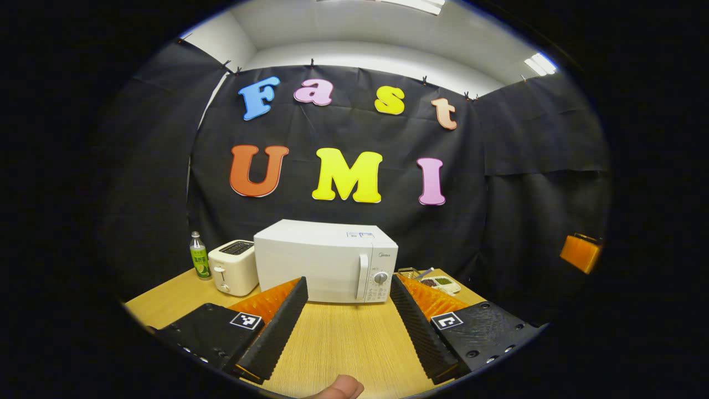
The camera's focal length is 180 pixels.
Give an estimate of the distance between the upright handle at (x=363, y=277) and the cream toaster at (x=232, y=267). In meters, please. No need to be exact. 0.36 m
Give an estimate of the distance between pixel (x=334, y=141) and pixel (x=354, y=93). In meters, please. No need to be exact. 0.35 m
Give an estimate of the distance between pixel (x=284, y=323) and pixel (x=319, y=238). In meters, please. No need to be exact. 0.39 m
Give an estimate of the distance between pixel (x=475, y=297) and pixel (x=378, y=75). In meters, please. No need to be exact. 1.38 m
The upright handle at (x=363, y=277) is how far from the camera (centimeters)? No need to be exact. 43 cm
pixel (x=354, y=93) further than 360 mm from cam yes
